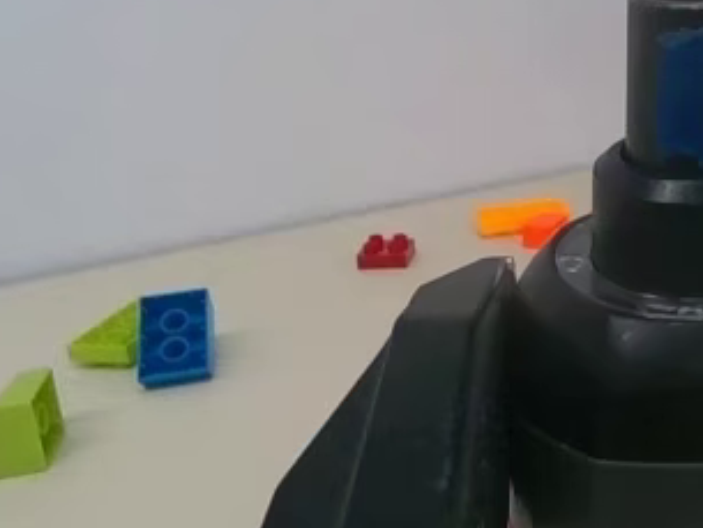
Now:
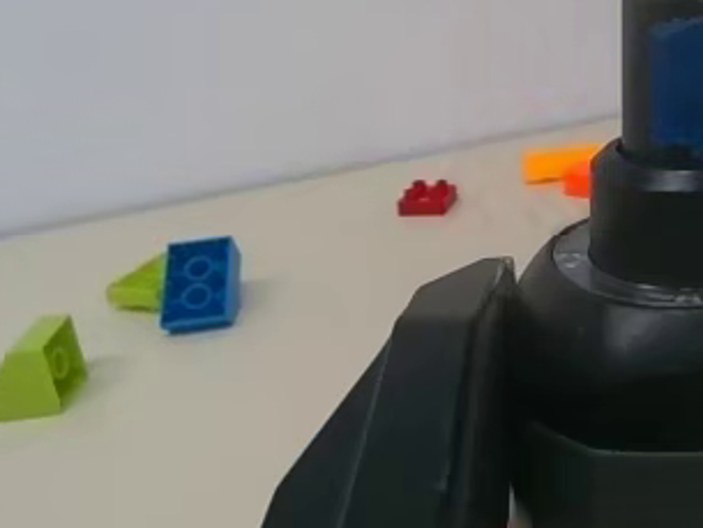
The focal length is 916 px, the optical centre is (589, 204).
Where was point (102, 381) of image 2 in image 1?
[80, 438]
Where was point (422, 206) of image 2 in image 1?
[382, 259]
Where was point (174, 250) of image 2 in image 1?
[146, 303]
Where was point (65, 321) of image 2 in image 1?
[47, 375]
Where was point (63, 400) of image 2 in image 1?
[46, 456]
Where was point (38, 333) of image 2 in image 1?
[21, 387]
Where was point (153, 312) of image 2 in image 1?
[124, 367]
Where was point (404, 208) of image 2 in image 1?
[363, 262]
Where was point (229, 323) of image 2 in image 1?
[208, 376]
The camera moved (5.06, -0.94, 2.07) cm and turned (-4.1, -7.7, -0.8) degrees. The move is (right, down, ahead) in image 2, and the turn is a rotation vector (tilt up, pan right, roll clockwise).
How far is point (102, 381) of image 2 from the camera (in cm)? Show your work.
In image 1: (80, 438)
Lens distortion: small
Without the rotation = (80, 438) rotated by (4.1, 7.7, 0.8) degrees = (234, 351)
Shift in x = 234 − 102 = 132 px
Pixels from centre = 234 − 589 = -355 px
Depth = (focal length × move right − pixels from centre × move ahead) ÷ shift = (916 × 5.06 − (-355) × 2.07) ÷ 132 = (4634.96 − (-734.85)) ÷ 132 = 5369.81 ÷ 132 = 40.7 cm
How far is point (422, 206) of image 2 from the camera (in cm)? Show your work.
In image 1: (382, 259)
Lens distortion: small
Without the rotation = (382, 259) rotated by (4.1, 7.7, 0.8) degrees = (508, 191)
Shift in x = 508 − 422 = 86 px
Pixels from centre = 508 − 589 = -81 px
Depth = (focal length × move right − pixels from centre × move ahead) ÷ shift = (916 × 5.06 − (-81) × 2.07) ÷ 86 = (4634.96 − (-167.67)) ÷ 86 = 4802.63 ÷ 86 = 55.8 cm
